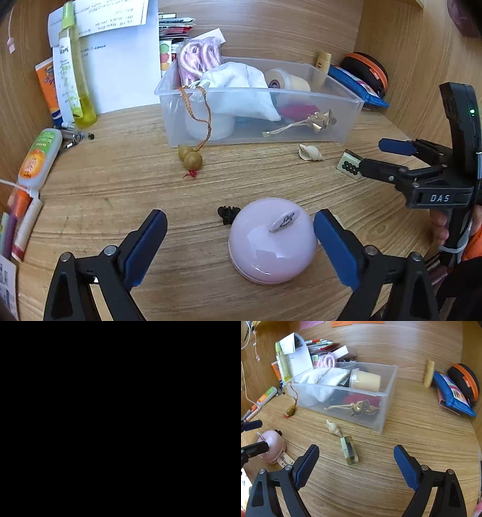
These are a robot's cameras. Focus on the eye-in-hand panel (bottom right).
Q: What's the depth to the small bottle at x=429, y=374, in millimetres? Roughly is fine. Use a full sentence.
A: The camera is separated from the small bottle at x=429, y=374 by 273 millimetres.
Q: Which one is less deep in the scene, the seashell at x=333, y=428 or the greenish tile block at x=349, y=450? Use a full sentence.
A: Of the greenish tile block at x=349, y=450 and the seashell at x=333, y=428, the one nearer the lens is the greenish tile block.
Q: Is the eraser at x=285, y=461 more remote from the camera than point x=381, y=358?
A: no
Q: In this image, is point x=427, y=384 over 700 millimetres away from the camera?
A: no
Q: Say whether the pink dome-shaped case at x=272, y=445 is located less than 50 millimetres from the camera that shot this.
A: no
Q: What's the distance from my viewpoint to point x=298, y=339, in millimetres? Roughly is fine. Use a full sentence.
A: From where the picture was taken, point x=298, y=339 is about 214 millimetres away.
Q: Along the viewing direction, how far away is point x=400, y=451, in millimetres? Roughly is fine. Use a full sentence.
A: Point x=400, y=451 is at a depth of 96 millimetres.
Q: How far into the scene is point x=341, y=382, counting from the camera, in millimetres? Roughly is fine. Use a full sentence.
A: From the lens, point x=341, y=382 is about 226 millimetres away.
